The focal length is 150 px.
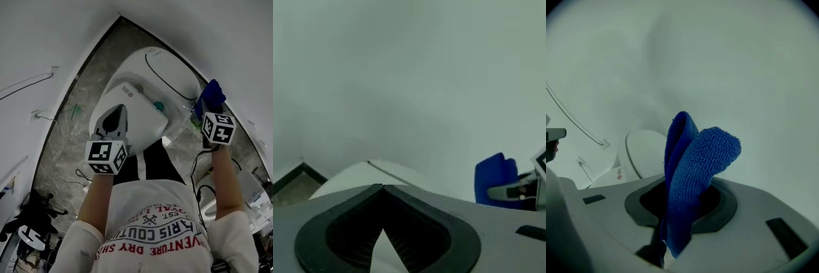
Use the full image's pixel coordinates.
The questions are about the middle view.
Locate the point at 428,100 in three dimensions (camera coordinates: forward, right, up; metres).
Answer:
(0.496, 0.063, 0.116)

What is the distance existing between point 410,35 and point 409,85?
15.9 centimetres

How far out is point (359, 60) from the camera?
18.49 inches

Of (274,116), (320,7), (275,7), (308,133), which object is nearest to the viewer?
(275,7)

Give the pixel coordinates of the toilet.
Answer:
(355, 177)

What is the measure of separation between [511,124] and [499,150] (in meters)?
0.101

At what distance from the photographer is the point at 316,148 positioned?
705mm

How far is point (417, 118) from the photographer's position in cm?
53.1

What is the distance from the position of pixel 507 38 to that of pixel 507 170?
362 mm

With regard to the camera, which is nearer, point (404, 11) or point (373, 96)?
point (404, 11)

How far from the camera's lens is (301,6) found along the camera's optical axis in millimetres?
350

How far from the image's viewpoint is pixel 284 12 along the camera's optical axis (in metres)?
0.302

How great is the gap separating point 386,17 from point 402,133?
0.412 meters

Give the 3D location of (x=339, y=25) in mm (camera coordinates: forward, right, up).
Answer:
(417, -241, 401)

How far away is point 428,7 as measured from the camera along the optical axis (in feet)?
1.190

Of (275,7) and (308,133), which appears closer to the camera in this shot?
(275,7)

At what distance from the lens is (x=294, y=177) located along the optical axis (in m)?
0.757

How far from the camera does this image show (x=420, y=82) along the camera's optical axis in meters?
0.474
